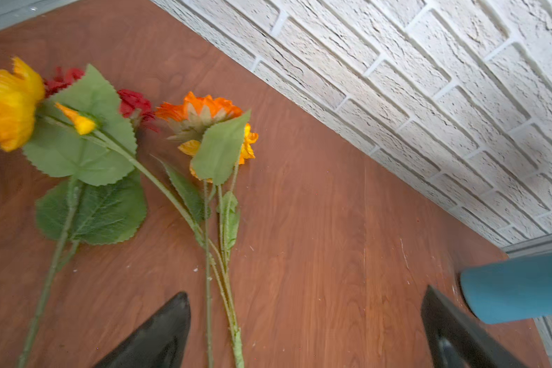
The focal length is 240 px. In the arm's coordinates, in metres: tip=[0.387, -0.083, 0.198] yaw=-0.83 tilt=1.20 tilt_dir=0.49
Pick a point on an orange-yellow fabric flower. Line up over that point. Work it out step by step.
Orange-yellow fabric flower: pixel (191, 116)
Where the gripper would land: (196, 339)
Error right in the picture ≈ -0.069 m
Error up in the picture ≈ 0.185 m
Picture right, in the arm's axes = (cos(yaw), sin(yaw)) = (cos(-0.83), sin(-0.83)) = (0.675, -0.738)
Picture up, in the arm's axes = (-sin(yaw), cos(yaw)) = (0.738, 0.675)
Move = error right * picture right + error up * picture up = -0.069 * (0.675, -0.738) + 0.185 * (0.738, 0.675) = (0.090, 0.176) m
Target = tip + move = (0.387, -0.083) + (0.090, 0.176) = (0.477, 0.093) m
Length of the move = sqrt(0.090^2 + 0.176^2) = 0.198 m
Already lined up (within 0.02 m)? 0.198 >= 0.02, so no
